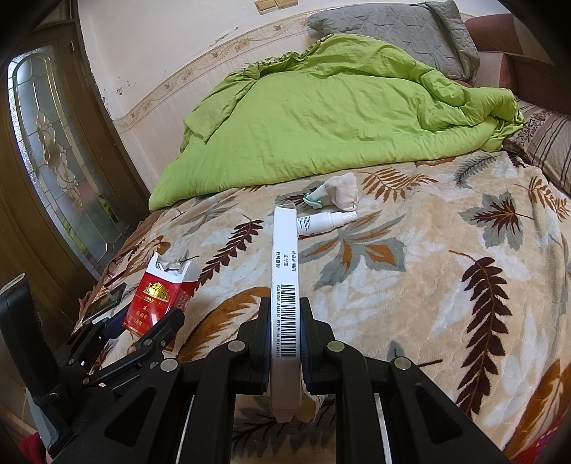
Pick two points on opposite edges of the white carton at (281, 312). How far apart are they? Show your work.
True size: about 1.2 cm
Edges: (271, 313), (299, 312)
Size in the image = sqrt((299 - 271)^2 + (313 - 312)^2) = 28 px
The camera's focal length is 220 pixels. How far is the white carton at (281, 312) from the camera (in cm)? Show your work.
Depth = focal length * true size / size in the image = 220 * 1.2 / 28 = 9.4 cm
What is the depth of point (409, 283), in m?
0.199
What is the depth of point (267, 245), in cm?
34.9
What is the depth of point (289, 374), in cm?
8.7
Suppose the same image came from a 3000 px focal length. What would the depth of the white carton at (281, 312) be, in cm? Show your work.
Depth = focal length * true size / size in the image = 3000 * 1.2 / 28 = 128.6 cm
